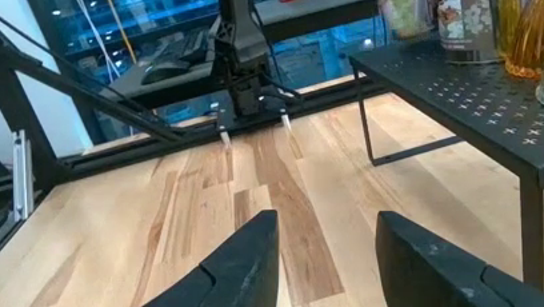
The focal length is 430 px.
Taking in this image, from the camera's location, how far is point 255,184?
0.553 m

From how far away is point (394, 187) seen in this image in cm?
45.5

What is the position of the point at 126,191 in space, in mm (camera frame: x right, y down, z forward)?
(-212, 56, 644)

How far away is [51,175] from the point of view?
0.749 metres

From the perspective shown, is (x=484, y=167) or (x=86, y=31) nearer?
(x=484, y=167)

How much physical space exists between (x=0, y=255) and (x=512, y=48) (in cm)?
61.0

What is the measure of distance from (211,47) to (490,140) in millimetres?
579

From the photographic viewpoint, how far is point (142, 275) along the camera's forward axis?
0.434 m

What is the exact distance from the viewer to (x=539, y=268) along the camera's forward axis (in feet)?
0.671

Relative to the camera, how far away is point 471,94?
10.68 inches

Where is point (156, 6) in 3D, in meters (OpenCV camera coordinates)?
(-0.853, -1.097, 3.264)

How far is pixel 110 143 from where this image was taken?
86.3 cm

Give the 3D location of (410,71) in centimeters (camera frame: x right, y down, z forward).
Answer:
(11.4, -6.8, 35.1)

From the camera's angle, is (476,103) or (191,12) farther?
(191,12)

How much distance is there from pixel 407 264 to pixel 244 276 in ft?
0.109

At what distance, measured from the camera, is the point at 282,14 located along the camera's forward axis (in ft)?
3.764

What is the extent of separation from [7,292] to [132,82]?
715mm

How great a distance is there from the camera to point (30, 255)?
1.765ft

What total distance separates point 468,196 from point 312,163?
0.687 ft

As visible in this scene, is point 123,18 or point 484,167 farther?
point 123,18

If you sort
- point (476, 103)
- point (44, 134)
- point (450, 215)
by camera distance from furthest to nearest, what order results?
point (44, 134)
point (450, 215)
point (476, 103)

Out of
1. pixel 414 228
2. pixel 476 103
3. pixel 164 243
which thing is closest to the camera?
pixel 414 228
